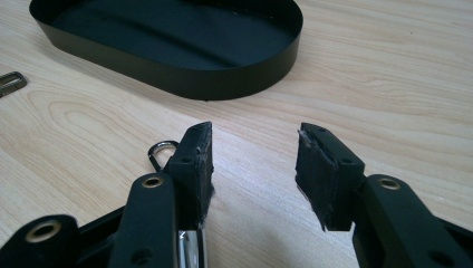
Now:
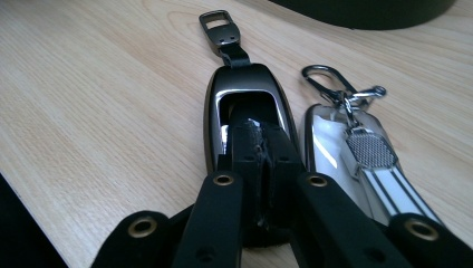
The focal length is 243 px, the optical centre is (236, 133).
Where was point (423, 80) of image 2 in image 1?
[254, 142]
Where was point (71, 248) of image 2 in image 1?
out of view
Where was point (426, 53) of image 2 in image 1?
[262, 116]
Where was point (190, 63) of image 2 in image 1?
[59, 151]
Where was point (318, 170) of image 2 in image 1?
hidden
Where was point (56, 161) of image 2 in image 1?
out of view
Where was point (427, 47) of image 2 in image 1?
[264, 111]
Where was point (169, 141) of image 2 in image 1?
hidden
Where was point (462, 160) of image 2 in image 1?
[271, 212]
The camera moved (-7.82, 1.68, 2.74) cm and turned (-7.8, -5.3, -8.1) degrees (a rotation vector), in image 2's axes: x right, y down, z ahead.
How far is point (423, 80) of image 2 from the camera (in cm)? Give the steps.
Same point in image 1: (254, 142)
Lens distortion: small
Without the rotation = (254, 142) rotated by (7.8, 5.3, 8.1) degrees = (278, 113)
Disparity in x = 278 - 423 = -145 px
Pixels from centre = 278 - 236 = 42 px
Depth = (focal length × move right - pixels from centre × move ahead) / disparity = (243 × (-7.82) - 42 × 2.74) / (-145) = (-1900.26 - 115.08) / (-145) = -2015.34 / (-145) = 13.9 cm
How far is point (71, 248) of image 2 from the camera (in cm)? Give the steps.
Same point in image 1: out of view, so can't triangulate
Estimated depth ≈ 9.8 cm
